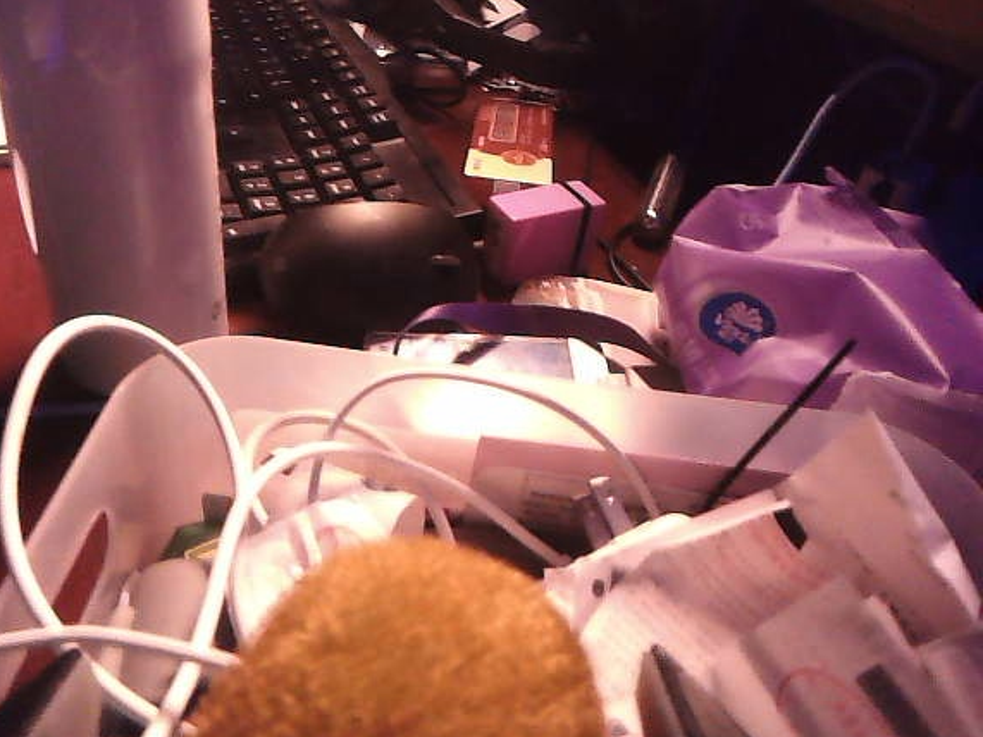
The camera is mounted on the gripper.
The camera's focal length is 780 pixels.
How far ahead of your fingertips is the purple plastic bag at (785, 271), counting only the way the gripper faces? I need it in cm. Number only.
19.5
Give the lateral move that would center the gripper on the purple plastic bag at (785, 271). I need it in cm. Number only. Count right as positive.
+12.7
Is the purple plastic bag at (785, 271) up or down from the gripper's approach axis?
down
